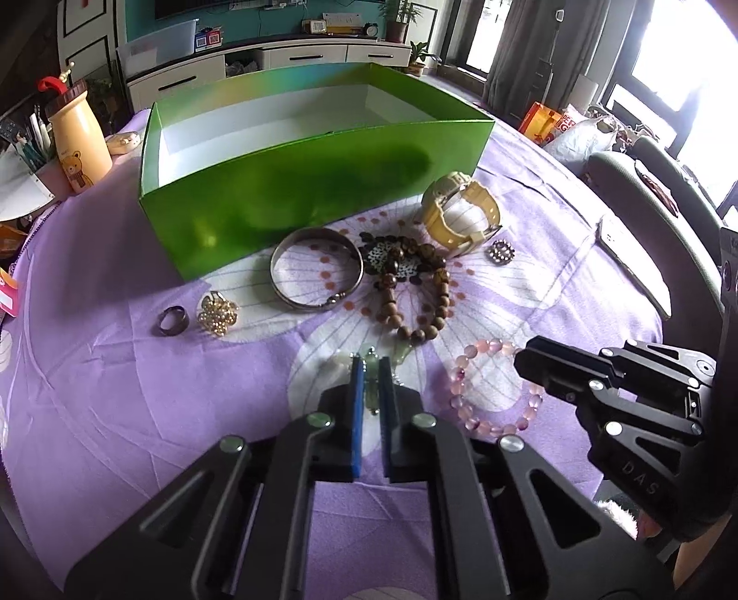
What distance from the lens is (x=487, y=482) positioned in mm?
62

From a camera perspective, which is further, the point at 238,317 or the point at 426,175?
the point at 426,175

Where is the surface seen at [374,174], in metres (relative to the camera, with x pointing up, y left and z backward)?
(0.082, -0.004, -0.185)

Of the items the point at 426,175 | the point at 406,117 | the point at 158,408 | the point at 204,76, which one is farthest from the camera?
the point at 204,76

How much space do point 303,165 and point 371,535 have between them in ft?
0.64

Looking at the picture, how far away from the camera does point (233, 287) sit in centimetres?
16.2

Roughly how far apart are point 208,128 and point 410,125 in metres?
0.23

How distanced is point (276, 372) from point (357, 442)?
8.0cm

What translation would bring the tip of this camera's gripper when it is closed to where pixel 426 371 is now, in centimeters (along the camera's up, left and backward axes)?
(-0.9, -3.2, -2.1)

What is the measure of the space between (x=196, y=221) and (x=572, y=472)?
0.888ft

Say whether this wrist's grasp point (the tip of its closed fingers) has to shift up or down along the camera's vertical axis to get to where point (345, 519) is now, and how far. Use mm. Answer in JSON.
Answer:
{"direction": "down", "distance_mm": 72}

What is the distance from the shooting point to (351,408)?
86 millimetres

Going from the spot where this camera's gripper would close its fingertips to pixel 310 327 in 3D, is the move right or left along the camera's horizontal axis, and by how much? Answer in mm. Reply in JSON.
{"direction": "left", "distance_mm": 32}

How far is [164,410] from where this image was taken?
113 millimetres

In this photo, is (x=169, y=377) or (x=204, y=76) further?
(x=204, y=76)

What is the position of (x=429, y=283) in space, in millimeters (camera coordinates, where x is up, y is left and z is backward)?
(6, -40, -185)

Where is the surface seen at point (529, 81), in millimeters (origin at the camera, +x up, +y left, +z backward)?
(1557, -1183, -1397)

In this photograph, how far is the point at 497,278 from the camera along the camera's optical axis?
7.78 inches

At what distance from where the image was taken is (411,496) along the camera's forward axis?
0.366 feet

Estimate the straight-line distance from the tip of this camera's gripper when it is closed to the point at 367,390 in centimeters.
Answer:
1.3

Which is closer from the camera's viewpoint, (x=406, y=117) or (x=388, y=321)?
(x=388, y=321)

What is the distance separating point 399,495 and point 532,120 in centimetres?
166.3

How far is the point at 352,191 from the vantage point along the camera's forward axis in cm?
18.6

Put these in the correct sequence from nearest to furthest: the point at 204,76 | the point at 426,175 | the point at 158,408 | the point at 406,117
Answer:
1. the point at 158,408
2. the point at 426,175
3. the point at 406,117
4. the point at 204,76

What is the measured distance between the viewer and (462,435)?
0.231 feet

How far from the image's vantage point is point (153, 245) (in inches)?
6.68
